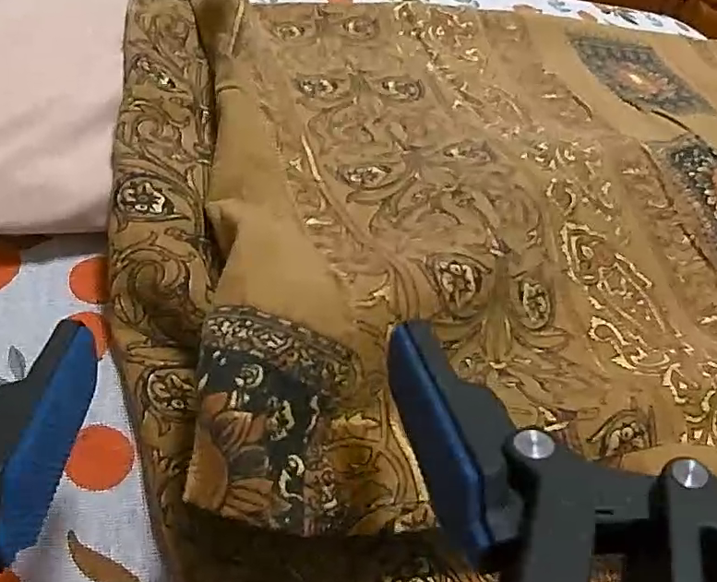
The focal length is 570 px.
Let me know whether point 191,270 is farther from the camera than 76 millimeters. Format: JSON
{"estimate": true}
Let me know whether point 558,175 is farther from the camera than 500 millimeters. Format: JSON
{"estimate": false}
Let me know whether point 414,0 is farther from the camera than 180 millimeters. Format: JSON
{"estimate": true}
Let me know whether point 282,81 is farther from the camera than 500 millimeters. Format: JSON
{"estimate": false}
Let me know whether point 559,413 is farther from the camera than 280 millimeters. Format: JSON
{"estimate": false}
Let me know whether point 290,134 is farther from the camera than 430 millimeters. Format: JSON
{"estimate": false}
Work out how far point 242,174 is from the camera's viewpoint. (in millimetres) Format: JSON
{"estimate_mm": 190}
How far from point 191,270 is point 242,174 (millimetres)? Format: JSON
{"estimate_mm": 42}
